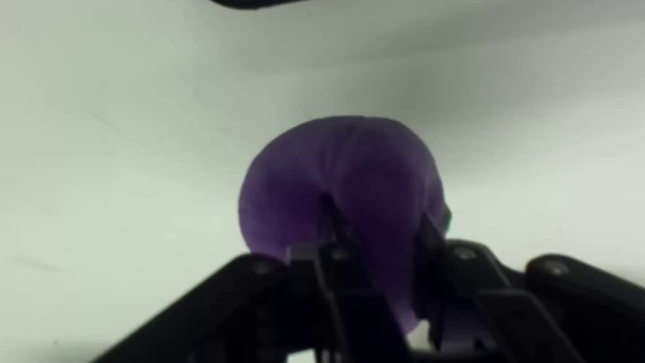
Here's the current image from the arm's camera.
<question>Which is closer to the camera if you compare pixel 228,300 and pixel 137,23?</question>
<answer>Pixel 228,300</answer>
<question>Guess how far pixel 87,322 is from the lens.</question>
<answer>0.331 m</answer>
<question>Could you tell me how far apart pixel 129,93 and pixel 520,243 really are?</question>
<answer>0.208 m</answer>
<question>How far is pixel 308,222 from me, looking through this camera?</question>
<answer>0.176 m</answer>
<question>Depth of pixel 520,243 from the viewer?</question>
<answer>0.262 m</answer>
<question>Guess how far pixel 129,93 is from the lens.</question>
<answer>0.277 m</answer>
